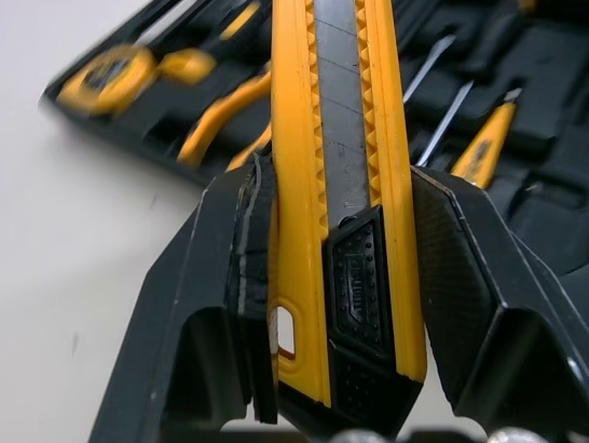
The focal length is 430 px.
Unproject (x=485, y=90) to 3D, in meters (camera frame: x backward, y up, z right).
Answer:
(-0.233, 0.075, 0.109)

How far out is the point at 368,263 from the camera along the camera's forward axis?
8.0cm

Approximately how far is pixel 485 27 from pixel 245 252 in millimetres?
258

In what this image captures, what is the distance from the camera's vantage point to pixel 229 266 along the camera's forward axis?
0.060 meters

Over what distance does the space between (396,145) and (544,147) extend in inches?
6.35

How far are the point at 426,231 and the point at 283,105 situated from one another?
0.135 feet

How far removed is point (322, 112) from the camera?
9.1 centimetres

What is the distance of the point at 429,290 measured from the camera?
73 mm

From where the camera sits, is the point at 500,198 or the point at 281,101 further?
the point at 500,198

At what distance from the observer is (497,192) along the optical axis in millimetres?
202

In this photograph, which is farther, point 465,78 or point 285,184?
point 465,78

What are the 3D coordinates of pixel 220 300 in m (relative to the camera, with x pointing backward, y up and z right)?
(-0.056, -0.010, -0.010)

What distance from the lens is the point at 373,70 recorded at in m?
0.092

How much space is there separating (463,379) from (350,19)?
7.9 cm

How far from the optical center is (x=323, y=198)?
86 mm

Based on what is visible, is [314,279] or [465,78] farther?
[465,78]

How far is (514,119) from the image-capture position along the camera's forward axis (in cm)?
21.8

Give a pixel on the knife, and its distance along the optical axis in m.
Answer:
(341, 111), 0.090 m
